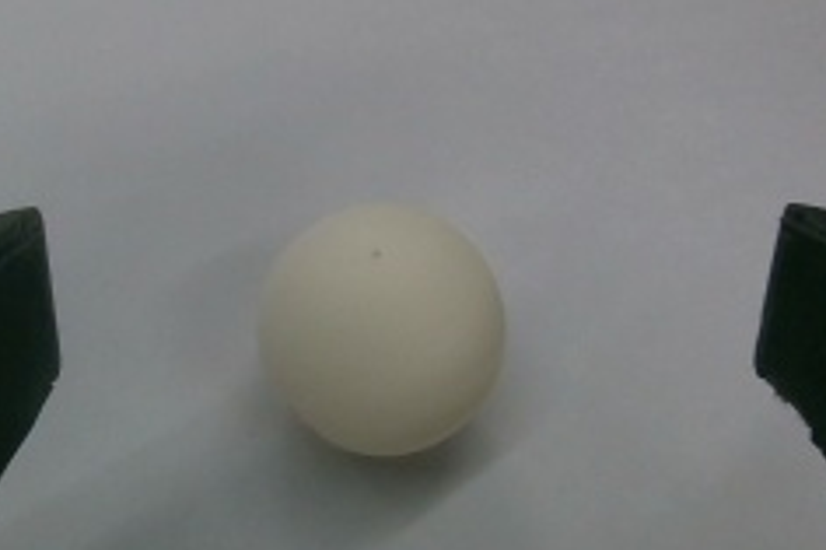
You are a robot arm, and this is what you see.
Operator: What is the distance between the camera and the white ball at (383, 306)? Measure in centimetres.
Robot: I'd say 10.6 cm.
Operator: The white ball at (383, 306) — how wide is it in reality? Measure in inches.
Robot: It's about 1.4 in across.
